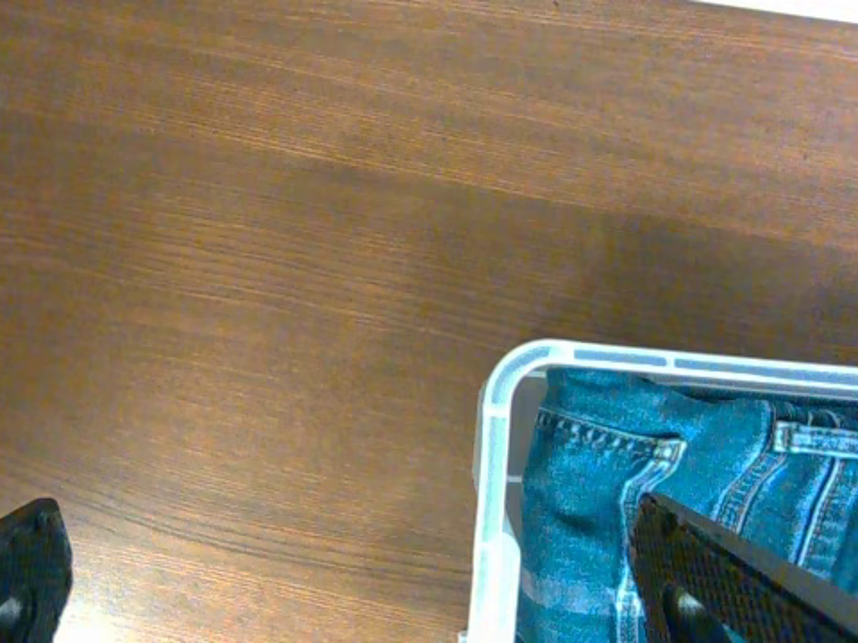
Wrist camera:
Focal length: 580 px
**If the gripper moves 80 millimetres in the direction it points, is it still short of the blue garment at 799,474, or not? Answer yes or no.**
Yes

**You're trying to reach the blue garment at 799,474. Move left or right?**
Right

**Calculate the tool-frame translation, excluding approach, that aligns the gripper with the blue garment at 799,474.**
204 millimetres to the right and 105 millimetres down

